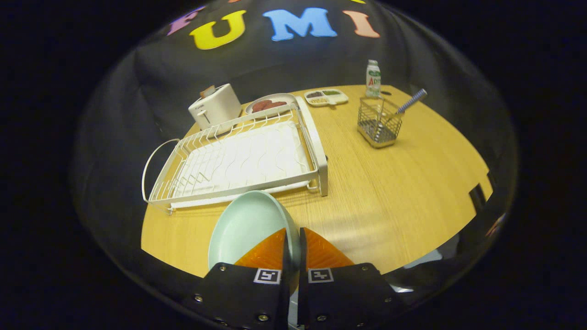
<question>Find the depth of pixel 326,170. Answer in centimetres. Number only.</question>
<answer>18.4</answer>
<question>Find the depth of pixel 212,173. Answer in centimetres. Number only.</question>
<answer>34.9</answer>
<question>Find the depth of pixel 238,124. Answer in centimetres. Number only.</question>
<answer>50.0</answer>
